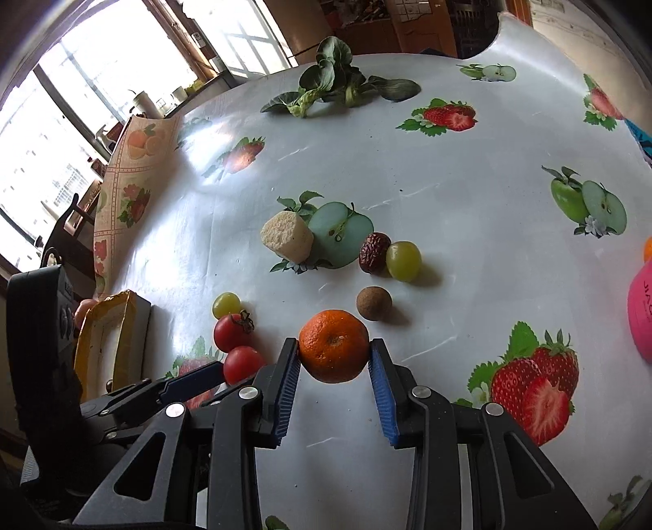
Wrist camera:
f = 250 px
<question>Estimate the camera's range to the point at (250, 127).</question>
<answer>Approximately 29.8 cm.</answer>
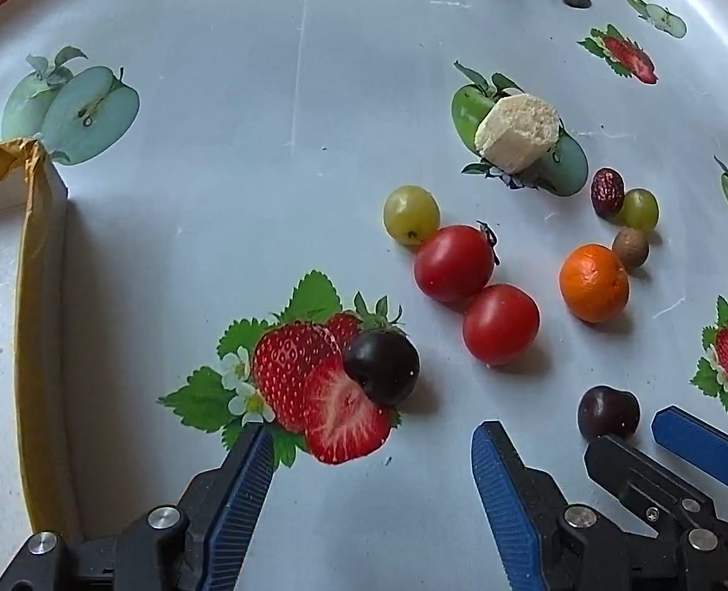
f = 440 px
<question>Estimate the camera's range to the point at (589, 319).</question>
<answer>Approximately 18.3 cm.</answer>
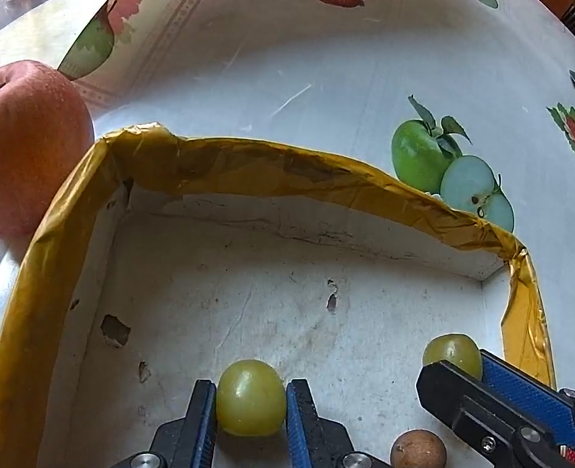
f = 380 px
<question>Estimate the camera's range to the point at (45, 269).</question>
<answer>Approximately 8.3 cm.</answer>
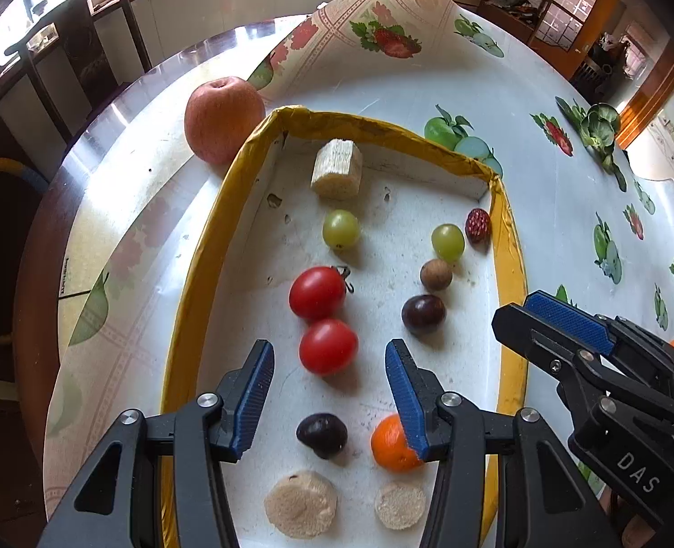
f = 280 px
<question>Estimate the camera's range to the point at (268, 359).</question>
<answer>Approximately 10.6 cm.</answer>
